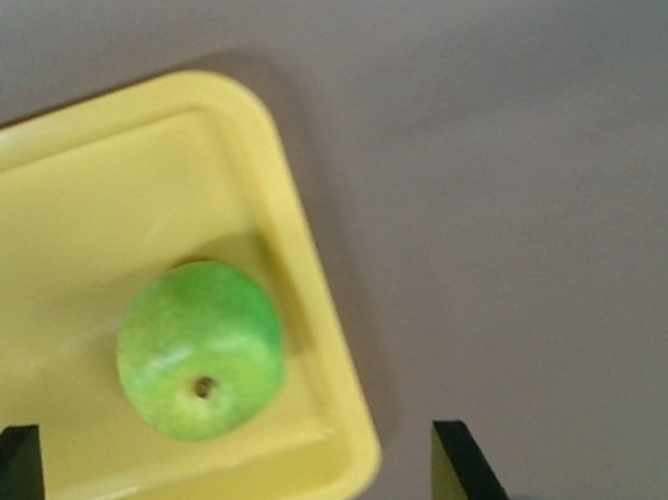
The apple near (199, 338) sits 29 centimeters from the camera.
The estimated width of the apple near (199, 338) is 7 centimeters.
